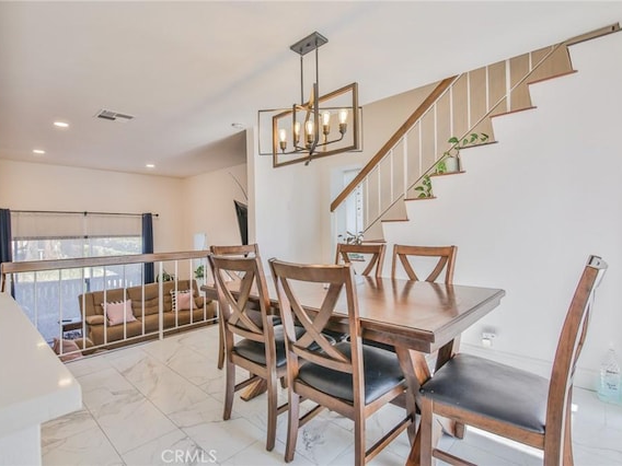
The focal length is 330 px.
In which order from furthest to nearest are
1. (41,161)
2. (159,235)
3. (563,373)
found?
(159,235), (41,161), (563,373)

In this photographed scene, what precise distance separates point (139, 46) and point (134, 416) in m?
2.43

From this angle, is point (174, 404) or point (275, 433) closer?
point (275, 433)

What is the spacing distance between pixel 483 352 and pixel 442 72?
7.91ft

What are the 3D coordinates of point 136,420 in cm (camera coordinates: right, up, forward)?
(-106, -114, 201)

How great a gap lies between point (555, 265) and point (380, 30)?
82.5 inches

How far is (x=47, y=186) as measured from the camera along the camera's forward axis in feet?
19.1

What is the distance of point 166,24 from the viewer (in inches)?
79.7

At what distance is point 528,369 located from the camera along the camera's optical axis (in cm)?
253

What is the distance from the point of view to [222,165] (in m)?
6.14

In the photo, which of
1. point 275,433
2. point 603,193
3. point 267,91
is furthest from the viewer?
point 267,91

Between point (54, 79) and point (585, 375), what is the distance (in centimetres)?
466

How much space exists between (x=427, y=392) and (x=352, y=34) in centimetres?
213

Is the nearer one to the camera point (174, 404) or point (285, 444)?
point (285, 444)

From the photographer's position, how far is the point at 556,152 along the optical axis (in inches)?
92.3

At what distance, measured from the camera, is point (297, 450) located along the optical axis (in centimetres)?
172

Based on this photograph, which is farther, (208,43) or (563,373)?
(208,43)

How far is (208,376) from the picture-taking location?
2578 millimetres

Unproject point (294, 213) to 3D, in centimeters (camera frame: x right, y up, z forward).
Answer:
(-23, 26, 448)

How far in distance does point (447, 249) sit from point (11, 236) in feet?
21.4

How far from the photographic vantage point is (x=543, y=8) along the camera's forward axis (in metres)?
1.92

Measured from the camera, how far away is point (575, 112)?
7.46 ft

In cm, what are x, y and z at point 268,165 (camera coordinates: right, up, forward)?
(-53, 85, 411)
